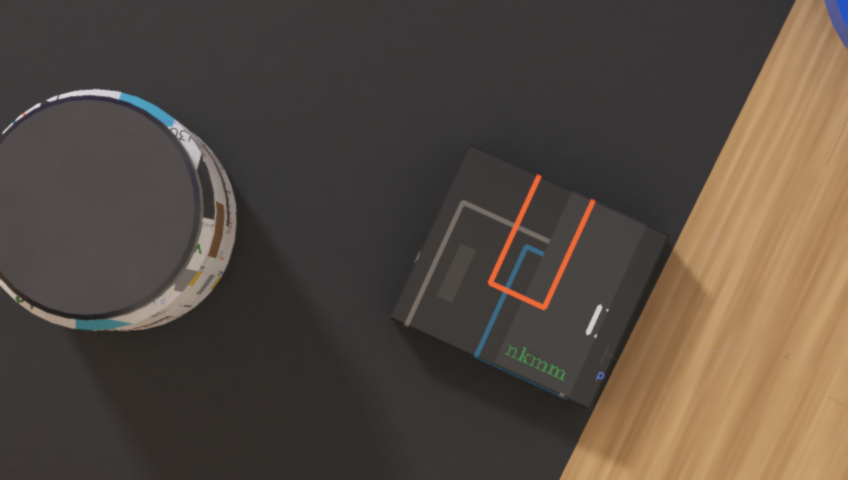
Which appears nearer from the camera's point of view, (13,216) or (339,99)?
(13,216)

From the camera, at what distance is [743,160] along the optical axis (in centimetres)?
108.4

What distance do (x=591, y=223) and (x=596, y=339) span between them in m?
0.045

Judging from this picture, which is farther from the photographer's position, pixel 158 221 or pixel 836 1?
pixel 836 1

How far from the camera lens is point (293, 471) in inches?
42.60

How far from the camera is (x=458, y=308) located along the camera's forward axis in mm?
1055

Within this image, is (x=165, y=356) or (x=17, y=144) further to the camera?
(x=165, y=356)

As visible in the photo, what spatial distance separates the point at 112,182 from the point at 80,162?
0.014 m

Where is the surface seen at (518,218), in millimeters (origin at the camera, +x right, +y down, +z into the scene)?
(37, -8, 1056)

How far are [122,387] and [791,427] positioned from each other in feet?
0.884

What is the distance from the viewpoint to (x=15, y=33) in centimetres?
108.9

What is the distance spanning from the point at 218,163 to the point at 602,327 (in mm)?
164

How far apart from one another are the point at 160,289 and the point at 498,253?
155mm

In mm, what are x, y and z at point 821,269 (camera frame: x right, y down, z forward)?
(160, 12, 1082)

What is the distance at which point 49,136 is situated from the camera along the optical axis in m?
0.963

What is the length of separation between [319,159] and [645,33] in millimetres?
141

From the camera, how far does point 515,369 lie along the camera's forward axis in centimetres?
105.4

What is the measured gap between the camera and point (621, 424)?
108.1 centimetres

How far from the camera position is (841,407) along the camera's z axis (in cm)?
108.0

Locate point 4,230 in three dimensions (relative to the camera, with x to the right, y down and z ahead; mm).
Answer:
(-150, -3, 962)

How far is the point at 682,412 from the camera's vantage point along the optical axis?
1.081m
